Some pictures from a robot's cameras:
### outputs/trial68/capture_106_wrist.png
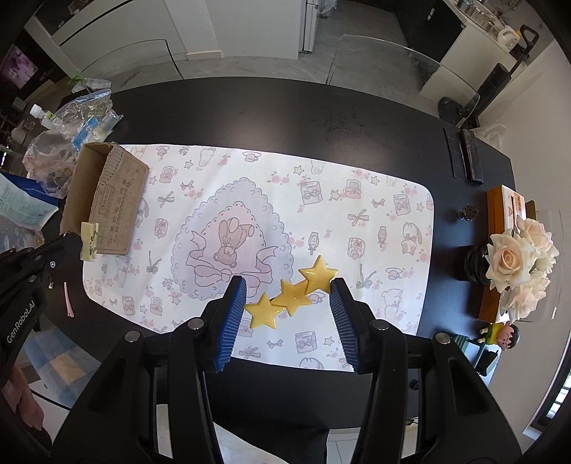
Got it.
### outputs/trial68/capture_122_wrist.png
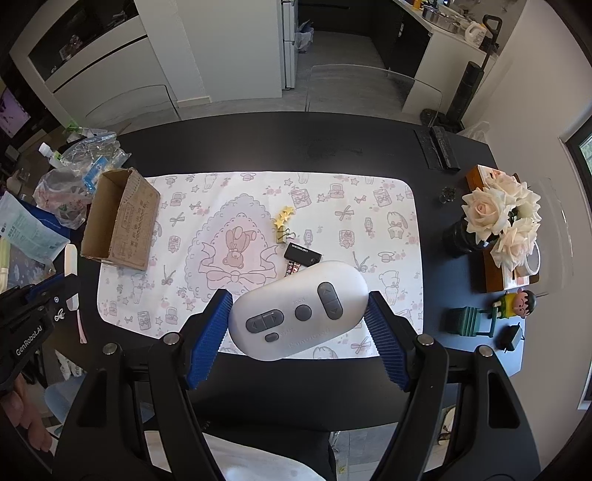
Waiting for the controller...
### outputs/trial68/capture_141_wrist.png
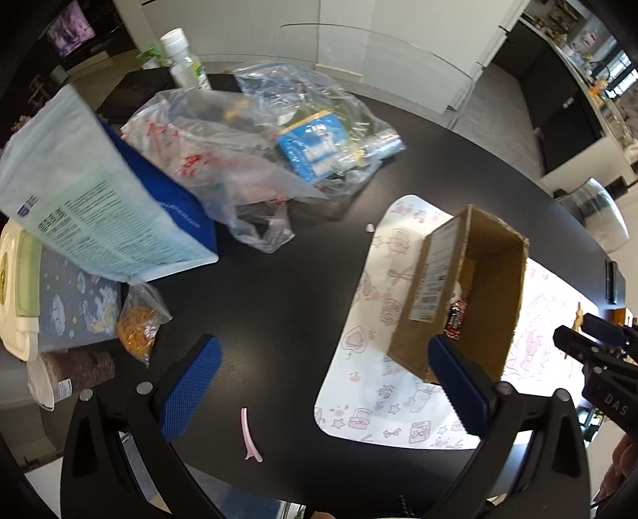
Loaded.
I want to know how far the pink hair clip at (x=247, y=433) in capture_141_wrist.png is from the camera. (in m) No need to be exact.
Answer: Roughly 0.30 meters.
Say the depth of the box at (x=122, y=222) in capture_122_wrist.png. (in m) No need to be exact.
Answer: Its depth is about 0.35 meters.
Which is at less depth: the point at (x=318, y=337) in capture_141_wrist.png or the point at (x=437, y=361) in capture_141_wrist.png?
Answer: The point at (x=437, y=361) in capture_141_wrist.png, it seems.
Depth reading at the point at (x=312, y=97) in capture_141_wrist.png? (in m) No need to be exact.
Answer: Estimated at 0.36 meters.
